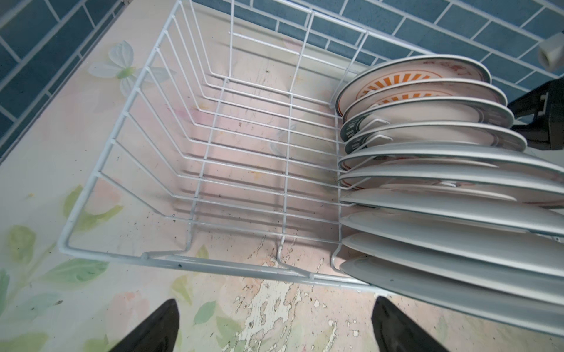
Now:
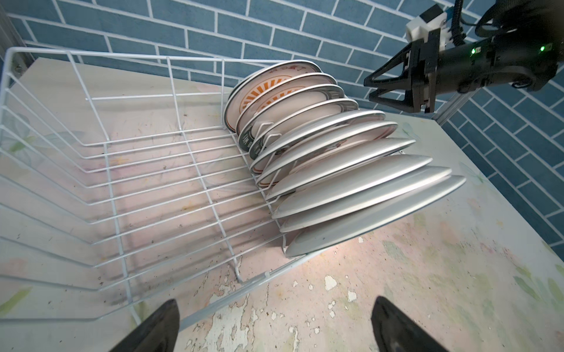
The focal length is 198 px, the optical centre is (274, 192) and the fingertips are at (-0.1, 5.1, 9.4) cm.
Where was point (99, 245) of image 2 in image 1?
[182, 179]
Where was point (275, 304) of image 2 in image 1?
[320, 292]
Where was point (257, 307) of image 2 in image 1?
[302, 290]
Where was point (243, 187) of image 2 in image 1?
[321, 174]
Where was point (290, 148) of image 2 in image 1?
[395, 160]
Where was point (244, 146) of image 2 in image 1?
[344, 135]
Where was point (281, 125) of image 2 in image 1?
[398, 129]
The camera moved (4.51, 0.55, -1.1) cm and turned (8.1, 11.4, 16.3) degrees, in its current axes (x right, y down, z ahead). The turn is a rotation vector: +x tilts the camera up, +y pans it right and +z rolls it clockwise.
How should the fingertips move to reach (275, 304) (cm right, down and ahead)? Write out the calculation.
Match in image 1: (320, 292)
Lens distortion: small, but non-square pixels can throw off triangulation
Depth by eye ≈ 25.5 cm
Right of the camera ≈ 0.2 cm
Down from the camera ≈ 13.4 cm
From the fingertips = (right, down, depth) - fingertips = (0.2, 13.4, 25.5) - (-0.1, 5.1, 9.4) = (0.3, 8.3, 16.1) cm
Is that point where the fingertips would close? no
